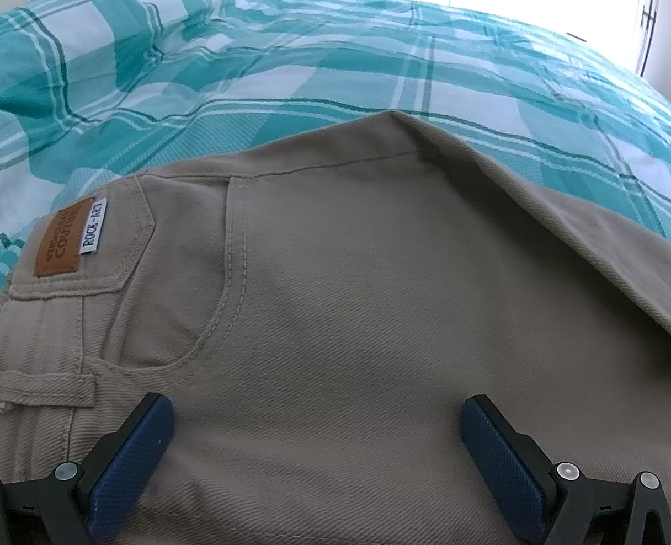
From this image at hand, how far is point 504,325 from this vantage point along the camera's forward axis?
0.361 feet

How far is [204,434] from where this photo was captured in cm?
8.9

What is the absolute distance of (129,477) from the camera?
0.208ft

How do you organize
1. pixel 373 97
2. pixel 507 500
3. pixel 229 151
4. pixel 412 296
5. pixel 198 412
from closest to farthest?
pixel 507 500
pixel 198 412
pixel 412 296
pixel 229 151
pixel 373 97

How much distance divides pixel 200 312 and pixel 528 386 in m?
0.115

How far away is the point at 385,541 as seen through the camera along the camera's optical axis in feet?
0.217

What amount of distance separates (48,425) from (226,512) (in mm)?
72

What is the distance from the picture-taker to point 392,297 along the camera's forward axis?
0.117 metres

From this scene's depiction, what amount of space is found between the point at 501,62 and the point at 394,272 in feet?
1.392

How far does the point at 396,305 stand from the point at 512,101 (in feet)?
0.809

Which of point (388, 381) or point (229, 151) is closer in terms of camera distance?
point (388, 381)

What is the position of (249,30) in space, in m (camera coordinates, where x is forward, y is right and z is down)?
(0.448, -0.133, -0.406)

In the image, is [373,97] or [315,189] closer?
[315,189]

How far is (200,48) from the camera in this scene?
368 millimetres

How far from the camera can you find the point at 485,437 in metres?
0.080

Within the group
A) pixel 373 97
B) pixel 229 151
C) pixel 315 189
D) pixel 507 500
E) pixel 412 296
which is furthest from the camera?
pixel 373 97

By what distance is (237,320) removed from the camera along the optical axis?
11.0 cm

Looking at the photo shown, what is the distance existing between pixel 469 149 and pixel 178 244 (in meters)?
0.136

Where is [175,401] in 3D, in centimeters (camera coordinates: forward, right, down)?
(9.3, -5.0, 4.0)

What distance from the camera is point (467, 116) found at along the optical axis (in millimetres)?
209

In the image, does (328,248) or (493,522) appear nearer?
(493,522)

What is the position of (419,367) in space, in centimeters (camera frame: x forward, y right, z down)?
(10.0, 2.6, 2.9)

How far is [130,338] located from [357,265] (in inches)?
3.44
